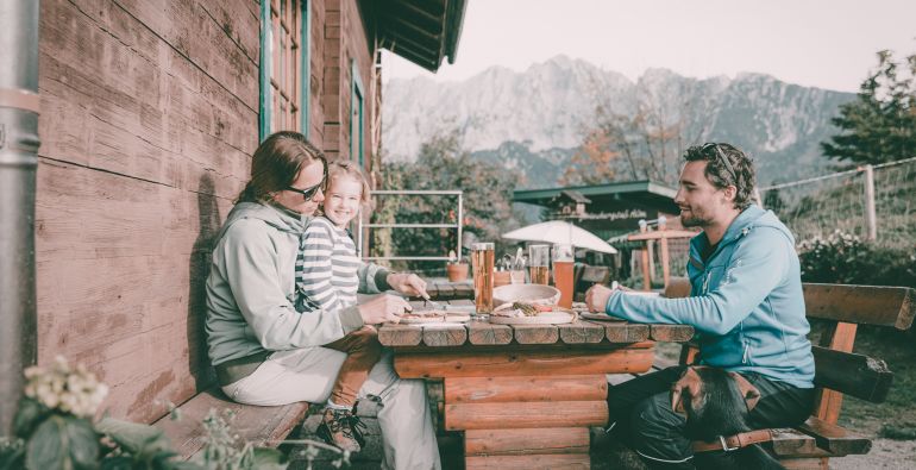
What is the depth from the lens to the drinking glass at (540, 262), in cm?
257.6
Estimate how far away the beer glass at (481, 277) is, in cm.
227.3
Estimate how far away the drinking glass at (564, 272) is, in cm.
245.7
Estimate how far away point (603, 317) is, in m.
2.268
